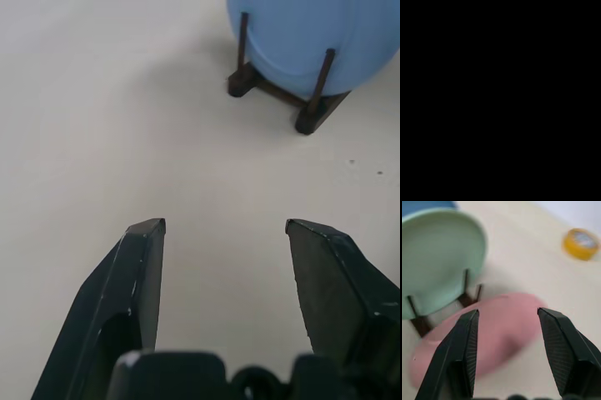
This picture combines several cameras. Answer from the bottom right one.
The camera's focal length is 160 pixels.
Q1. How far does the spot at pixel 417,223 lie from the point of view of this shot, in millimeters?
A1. It's 166 mm away.

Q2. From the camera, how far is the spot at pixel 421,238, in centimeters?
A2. The spot at pixel 421,238 sits about 19.0 cm away.

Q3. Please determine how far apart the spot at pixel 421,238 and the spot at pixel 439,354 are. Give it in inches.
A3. That's roughly 6.8 in.

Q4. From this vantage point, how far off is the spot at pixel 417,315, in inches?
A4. Maybe 10.1 in.

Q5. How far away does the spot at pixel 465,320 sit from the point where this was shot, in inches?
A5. I'd say 3.2 in.

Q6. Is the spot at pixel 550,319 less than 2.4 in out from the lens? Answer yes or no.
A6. No

